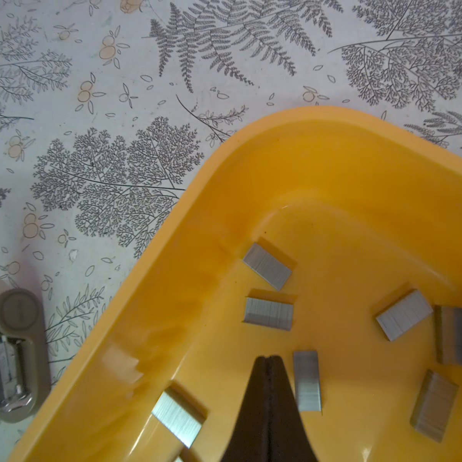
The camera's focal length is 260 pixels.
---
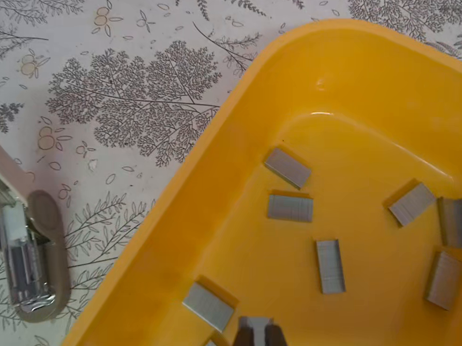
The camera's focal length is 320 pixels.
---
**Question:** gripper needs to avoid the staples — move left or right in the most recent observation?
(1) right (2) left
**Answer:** 2

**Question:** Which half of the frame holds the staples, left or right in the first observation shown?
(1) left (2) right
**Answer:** 2

